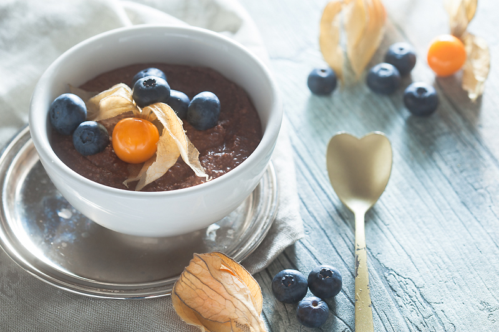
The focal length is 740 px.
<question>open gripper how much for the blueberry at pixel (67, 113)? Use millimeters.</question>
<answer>16 mm</answer>
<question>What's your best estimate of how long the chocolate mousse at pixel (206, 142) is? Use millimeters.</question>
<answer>88 mm</answer>
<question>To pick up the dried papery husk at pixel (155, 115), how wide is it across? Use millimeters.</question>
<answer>37 mm</answer>
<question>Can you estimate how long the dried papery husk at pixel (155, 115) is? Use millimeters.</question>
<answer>68 mm</answer>
